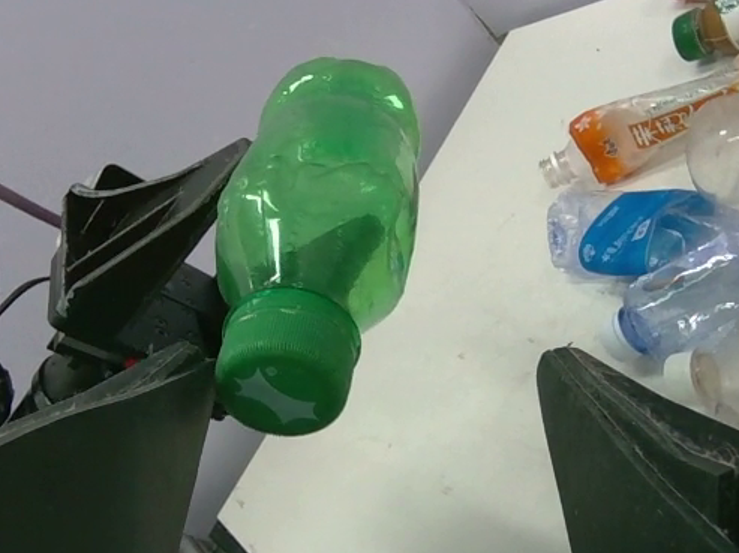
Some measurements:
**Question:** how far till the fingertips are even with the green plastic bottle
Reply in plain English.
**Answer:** Approx. 0.032 meters.

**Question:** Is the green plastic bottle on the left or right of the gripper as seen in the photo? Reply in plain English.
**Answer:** Confirmed: left.

